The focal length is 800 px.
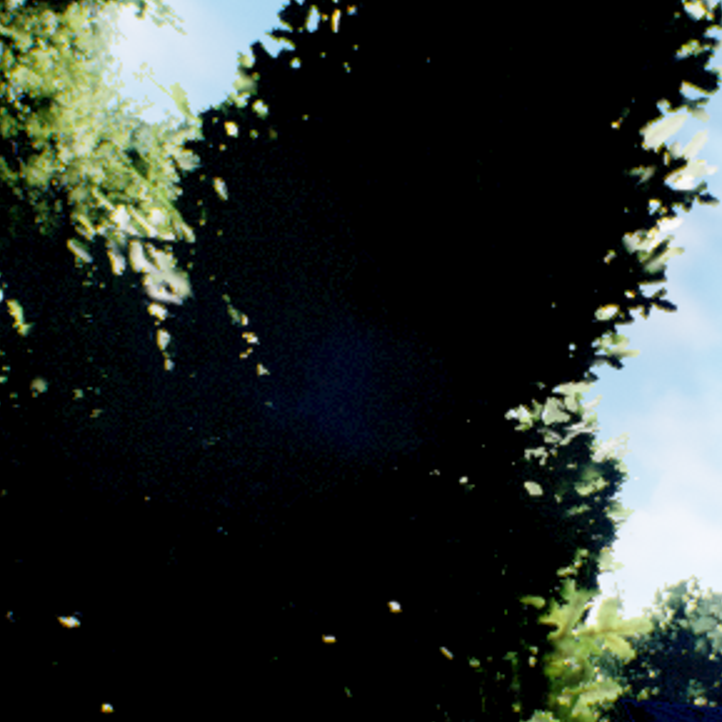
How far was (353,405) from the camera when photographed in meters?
5.19

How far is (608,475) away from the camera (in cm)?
5264

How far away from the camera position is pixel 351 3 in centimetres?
928

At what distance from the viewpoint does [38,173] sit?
67.4ft

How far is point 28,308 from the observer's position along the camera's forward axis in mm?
56024

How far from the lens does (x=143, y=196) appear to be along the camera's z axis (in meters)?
24.1

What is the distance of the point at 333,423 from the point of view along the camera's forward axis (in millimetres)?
5733

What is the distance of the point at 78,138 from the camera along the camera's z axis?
21.3 m
